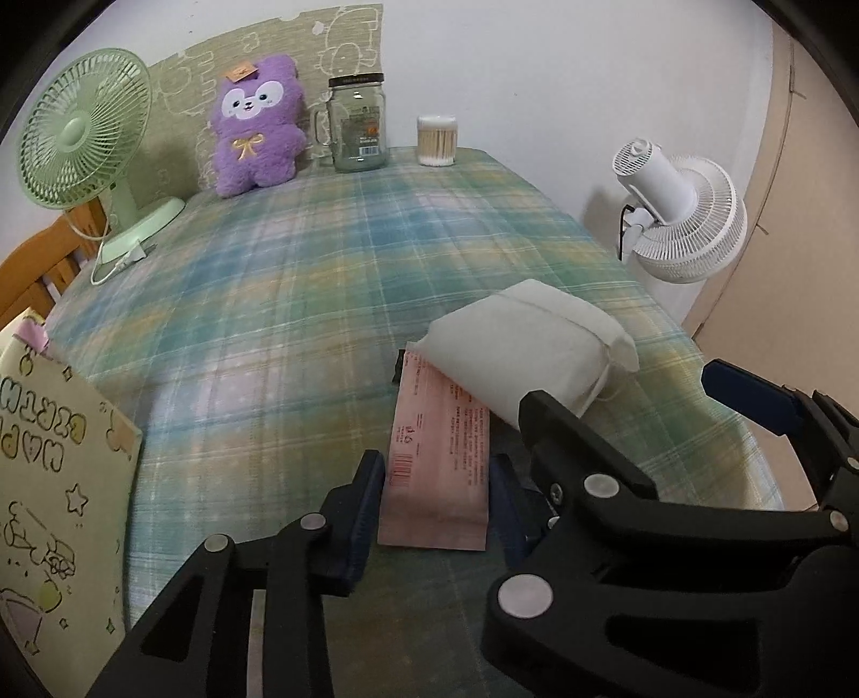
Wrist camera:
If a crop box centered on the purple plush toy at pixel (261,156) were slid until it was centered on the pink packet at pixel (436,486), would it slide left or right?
right
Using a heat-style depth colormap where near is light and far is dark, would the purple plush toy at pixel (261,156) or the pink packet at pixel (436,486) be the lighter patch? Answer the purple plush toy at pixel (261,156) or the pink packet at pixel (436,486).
the pink packet
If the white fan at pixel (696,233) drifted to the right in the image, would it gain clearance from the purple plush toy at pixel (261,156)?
yes
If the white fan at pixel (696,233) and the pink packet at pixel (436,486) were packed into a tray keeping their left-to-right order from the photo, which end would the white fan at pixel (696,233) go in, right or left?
right
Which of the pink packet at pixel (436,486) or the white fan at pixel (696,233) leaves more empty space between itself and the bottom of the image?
the white fan
